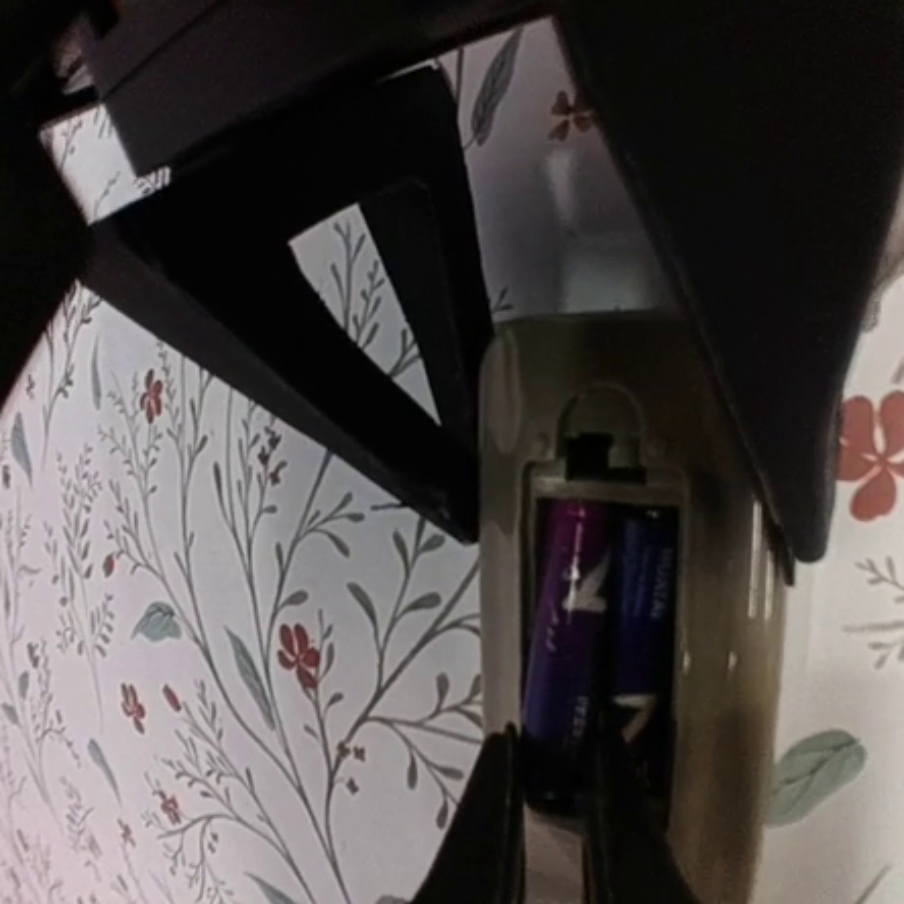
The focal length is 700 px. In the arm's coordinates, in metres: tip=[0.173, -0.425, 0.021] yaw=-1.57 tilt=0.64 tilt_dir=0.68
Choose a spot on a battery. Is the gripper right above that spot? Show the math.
Battery: at (567, 650)
Spot straight below the gripper: (553, 758)
Error right in the picture ≈ 0.003 m
Error up in the picture ≈ 0.019 m
Picture right, in the arm's axes = (cos(yaw), sin(yaw)) = (cos(-1.57), sin(-1.57)) = (0.001, -1.000)
Picture up, in the arm's axes = (-sin(yaw), cos(yaw)) = (1.000, 0.001)
Move = error right * picture right + error up * picture up = 0.003 * (0.001, -1.000) + 0.019 * (1.000, 0.001) = (0.019, -0.003) m
Goal = tip + move = (0.173, -0.425) + (0.019, -0.003) = (0.192, -0.428) m
Length of the move = sqrt(0.019^2 + (-0.003)^2) = 0.019 m
Lined up (within 0.02 m)? 0.019 < 0.02, so yes
